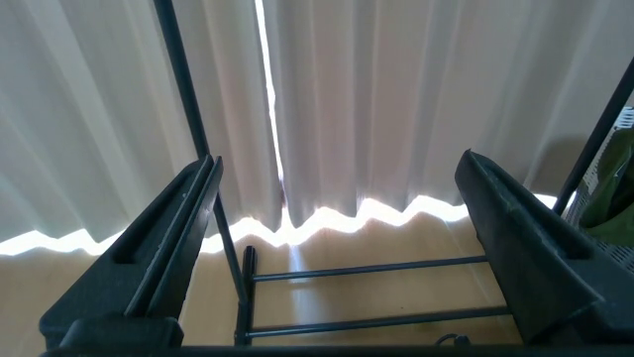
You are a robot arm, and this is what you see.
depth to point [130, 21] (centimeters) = 66.6
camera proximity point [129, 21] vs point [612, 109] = point [612, 109]
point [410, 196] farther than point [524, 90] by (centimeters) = 18.4
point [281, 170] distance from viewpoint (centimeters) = 90.1
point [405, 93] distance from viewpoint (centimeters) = 79.6
